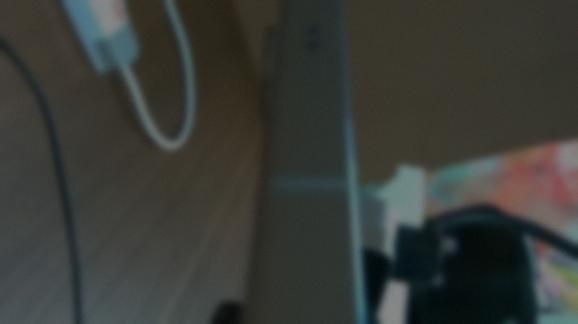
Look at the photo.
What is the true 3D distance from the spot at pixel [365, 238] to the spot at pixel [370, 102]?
30.1 in
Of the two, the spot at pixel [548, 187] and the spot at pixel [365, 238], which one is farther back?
The spot at pixel [548, 187]
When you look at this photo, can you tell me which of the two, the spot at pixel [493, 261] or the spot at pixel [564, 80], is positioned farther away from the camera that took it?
The spot at pixel [564, 80]
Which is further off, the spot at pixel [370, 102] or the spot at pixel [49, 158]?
The spot at pixel [370, 102]
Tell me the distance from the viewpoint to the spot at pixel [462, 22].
33.6 in
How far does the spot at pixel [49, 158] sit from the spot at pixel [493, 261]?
12.8 in
